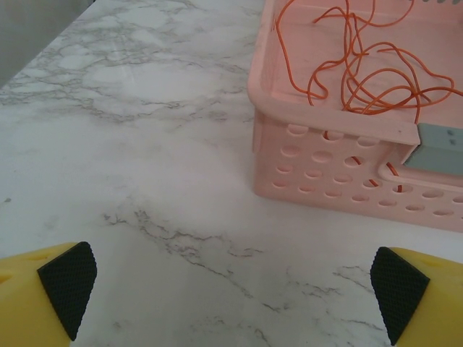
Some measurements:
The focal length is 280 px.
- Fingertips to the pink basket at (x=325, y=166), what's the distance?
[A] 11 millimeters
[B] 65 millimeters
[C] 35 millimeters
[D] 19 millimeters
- [B]
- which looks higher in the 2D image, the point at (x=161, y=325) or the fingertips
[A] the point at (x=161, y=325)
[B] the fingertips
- [B]
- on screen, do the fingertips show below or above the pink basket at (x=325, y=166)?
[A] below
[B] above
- [A]
